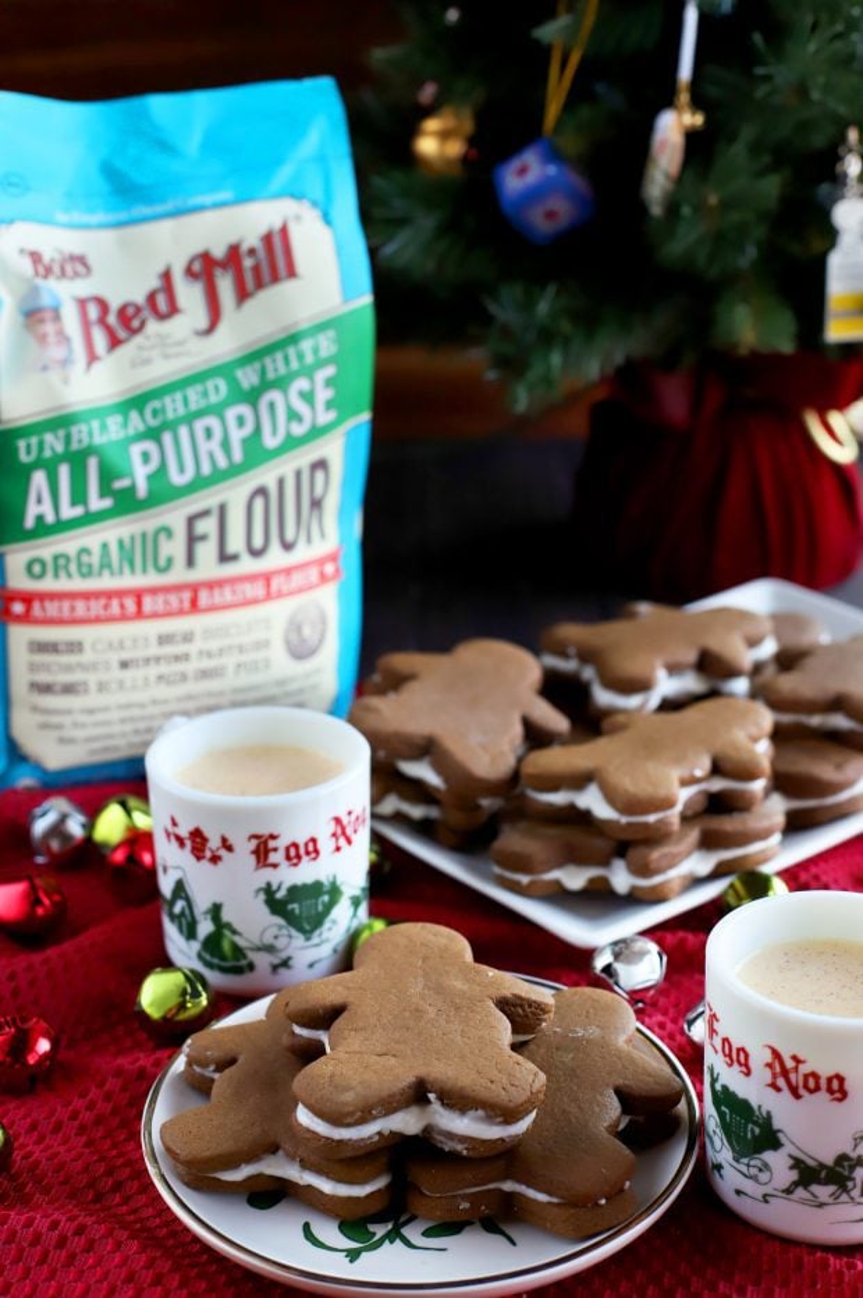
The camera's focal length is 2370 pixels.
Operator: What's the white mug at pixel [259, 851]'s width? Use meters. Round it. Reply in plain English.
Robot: Measured across, the white mug at pixel [259, 851] comes to 0.07 m.
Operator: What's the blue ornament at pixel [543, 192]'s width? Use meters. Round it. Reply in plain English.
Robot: Measured across, the blue ornament at pixel [543, 192] comes to 0.04 m.
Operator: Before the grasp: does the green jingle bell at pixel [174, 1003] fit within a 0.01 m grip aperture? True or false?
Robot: False
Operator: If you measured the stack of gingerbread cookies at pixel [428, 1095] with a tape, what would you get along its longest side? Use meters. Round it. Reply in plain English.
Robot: The real-world length of the stack of gingerbread cookies at pixel [428, 1095] comes to approximately 0.14 m.
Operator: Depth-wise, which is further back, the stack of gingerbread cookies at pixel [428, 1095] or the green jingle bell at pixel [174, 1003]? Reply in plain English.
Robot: Seen from the camera, of the stack of gingerbread cookies at pixel [428, 1095] and the green jingle bell at pixel [174, 1003] the further one is the green jingle bell.
